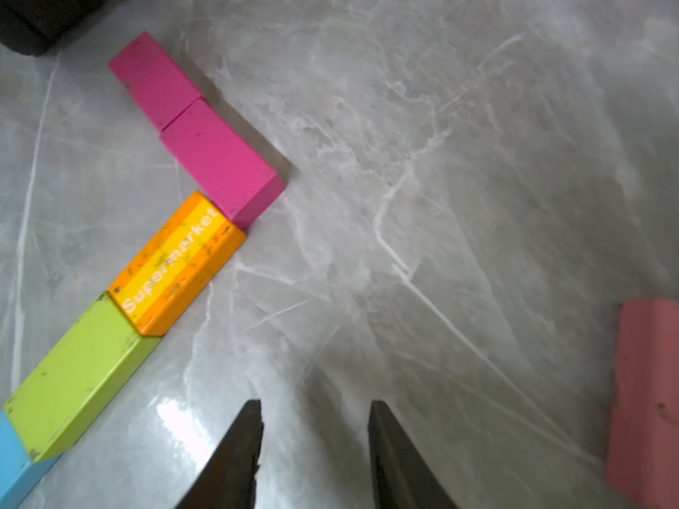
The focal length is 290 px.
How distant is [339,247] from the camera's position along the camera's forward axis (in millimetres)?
130

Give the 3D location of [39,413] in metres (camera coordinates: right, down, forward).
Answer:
(-0.124, 0.062, 0.107)

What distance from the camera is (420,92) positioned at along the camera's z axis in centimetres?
14.6

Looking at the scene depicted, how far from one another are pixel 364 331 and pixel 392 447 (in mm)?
50

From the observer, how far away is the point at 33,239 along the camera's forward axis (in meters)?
0.142

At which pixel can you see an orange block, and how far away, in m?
[174, 264], 0.118 m

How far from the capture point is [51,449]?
107 millimetres

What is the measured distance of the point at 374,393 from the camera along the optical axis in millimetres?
116

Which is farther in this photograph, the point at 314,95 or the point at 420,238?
the point at 314,95

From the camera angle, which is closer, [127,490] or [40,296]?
[127,490]

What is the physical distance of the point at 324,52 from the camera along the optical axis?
6.13 inches

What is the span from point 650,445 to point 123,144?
0.823 feet

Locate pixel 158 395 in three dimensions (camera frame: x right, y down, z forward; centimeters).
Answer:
(-8.1, 5.9, 12.0)

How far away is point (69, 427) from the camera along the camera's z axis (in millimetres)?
107

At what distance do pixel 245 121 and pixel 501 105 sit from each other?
126 mm

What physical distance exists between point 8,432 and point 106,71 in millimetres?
186

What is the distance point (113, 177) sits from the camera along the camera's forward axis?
0.485 feet

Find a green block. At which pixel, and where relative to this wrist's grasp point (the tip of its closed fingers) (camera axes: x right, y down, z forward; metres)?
(82,374), offset (-0.099, -0.004, 0.015)
